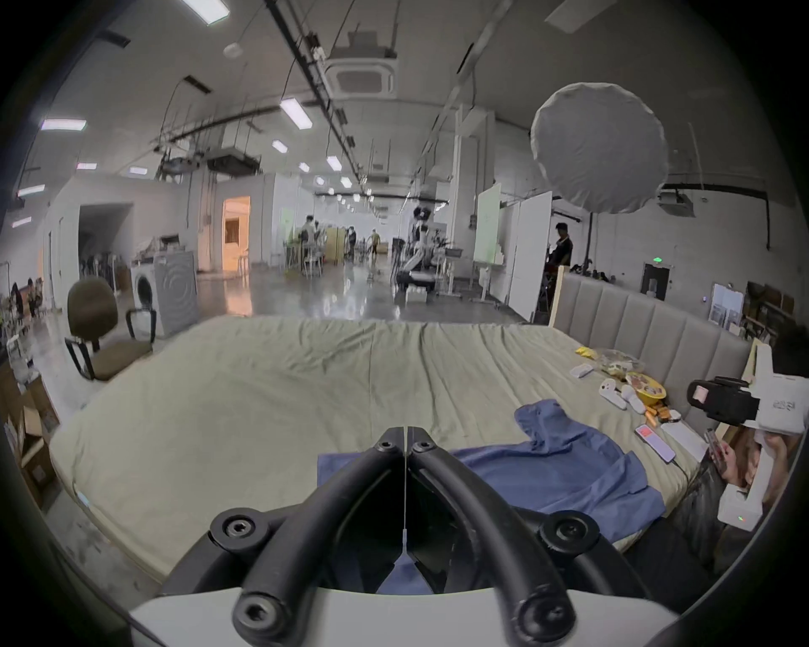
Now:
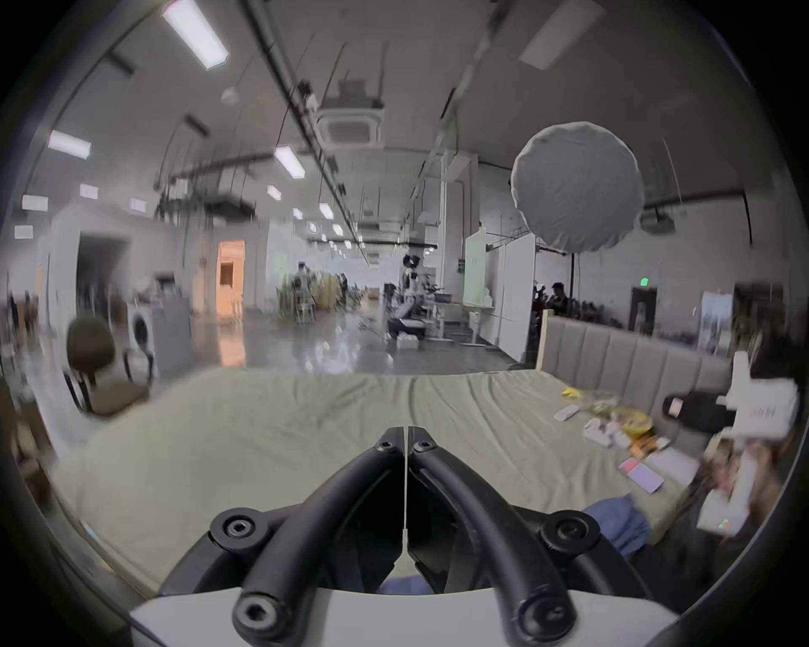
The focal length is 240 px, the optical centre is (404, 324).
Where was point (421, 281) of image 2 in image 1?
[431, 235]
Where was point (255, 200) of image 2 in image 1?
[260, 154]
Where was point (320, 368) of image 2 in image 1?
[328, 317]
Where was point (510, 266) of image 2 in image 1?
[523, 225]
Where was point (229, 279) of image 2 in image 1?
[235, 236]
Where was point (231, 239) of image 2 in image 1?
[236, 196]
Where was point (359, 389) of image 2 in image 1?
[367, 333]
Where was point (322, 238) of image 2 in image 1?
[329, 192]
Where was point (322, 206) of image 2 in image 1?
[330, 159]
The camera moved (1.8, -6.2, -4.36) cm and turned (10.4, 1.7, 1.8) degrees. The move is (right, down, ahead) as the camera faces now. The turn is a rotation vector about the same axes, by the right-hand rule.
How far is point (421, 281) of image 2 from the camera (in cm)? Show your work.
Same point in image 1: (431, 235)
Lens distortion: small
Without the rotation = (431, 235) rotated by (-10.4, -1.7, -1.8) degrees = (421, 281)
Parallax in x = 421 - 421 = 0 px, too small to triangulate
Depth by eye: about 432.2 cm
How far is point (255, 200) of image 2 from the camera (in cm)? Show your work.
Same point in image 1: (260, 154)
Lens distortion: too large to triangulate
Depth by eye: about 606.0 cm
